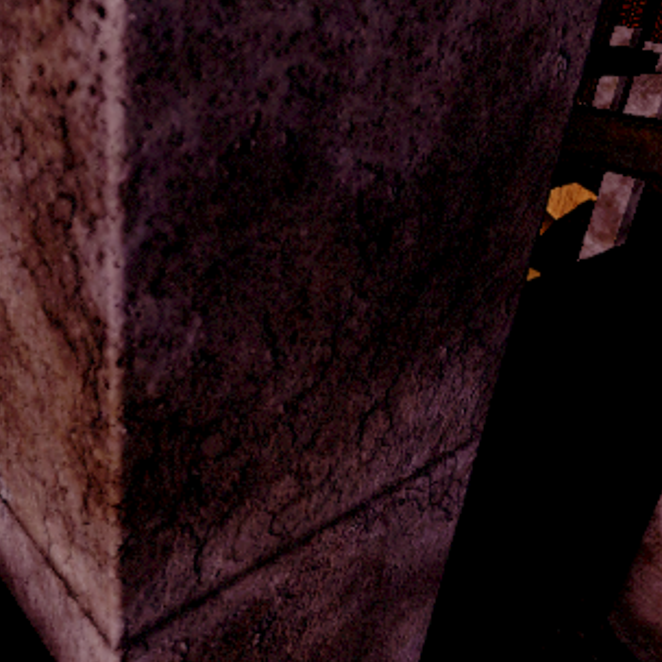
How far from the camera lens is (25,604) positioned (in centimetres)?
79

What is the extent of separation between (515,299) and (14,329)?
0.61 meters

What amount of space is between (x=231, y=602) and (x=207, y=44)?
0.55 m

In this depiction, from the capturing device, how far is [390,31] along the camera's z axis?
562mm

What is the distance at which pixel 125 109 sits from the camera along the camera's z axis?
412mm

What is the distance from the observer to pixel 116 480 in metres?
0.53

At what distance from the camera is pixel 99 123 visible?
0.42m

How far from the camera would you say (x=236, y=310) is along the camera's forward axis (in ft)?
1.83

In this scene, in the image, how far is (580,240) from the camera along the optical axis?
19055 millimetres

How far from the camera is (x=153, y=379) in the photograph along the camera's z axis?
52 centimetres

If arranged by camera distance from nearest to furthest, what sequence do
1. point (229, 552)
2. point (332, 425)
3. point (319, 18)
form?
1. point (319, 18)
2. point (229, 552)
3. point (332, 425)

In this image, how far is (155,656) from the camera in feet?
2.20

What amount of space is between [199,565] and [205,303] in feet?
0.92

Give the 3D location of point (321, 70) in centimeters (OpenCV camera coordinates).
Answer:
(-1, -20, 52)

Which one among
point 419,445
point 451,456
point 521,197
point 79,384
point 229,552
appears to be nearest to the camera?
point 79,384

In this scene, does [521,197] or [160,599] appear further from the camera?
[521,197]

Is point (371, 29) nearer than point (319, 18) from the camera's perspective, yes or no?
No

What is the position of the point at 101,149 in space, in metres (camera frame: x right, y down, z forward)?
(-0.15, -0.12, 0.43)

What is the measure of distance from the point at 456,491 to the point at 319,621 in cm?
28

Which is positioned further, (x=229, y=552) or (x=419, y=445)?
(x=419, y=445)

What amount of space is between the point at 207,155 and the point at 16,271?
0.73 ft

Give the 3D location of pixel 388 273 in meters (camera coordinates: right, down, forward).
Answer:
(0.05, -0.06, 0.70)

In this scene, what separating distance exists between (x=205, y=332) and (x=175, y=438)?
96mm
